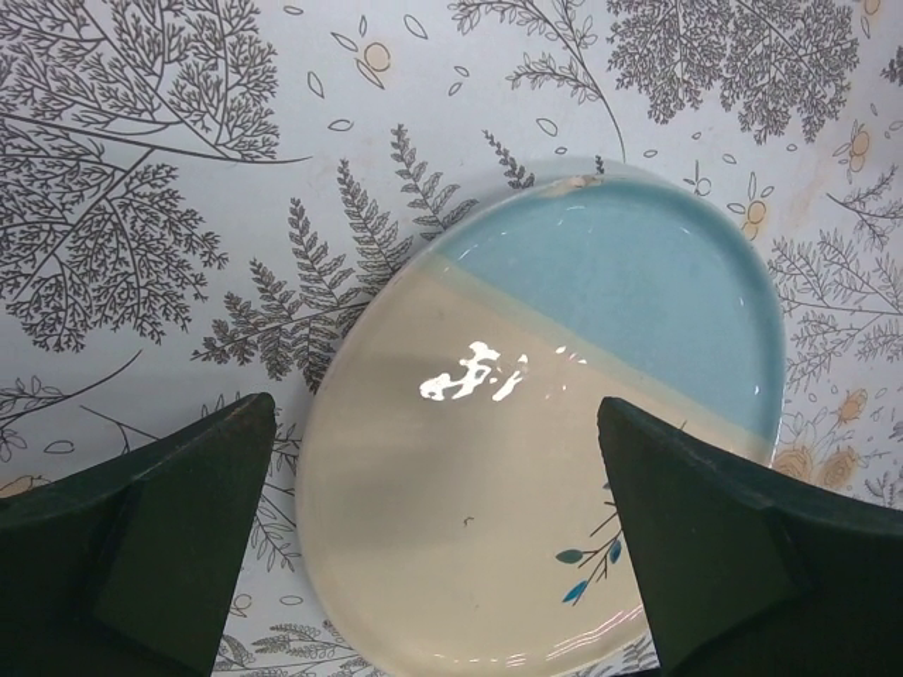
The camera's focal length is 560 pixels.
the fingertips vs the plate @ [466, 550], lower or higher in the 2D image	higher
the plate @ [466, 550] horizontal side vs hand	right
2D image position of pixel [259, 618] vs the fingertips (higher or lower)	lower
